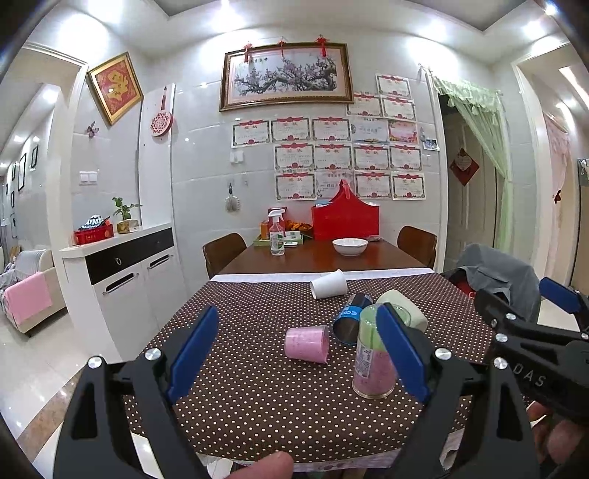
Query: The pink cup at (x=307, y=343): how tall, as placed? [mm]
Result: approx. 62 mm
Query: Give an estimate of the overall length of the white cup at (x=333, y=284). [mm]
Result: approx. 99 mm
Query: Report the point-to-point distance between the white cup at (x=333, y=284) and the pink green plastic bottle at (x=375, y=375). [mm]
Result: approx. 350 mm
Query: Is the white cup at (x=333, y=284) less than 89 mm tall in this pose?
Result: yep
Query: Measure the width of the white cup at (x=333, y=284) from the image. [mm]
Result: approx. 62 mm
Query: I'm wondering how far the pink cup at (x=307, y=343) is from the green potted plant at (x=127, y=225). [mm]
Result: approx. 1360 mm
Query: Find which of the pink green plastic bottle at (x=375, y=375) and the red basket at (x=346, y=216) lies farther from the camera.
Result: the red basket
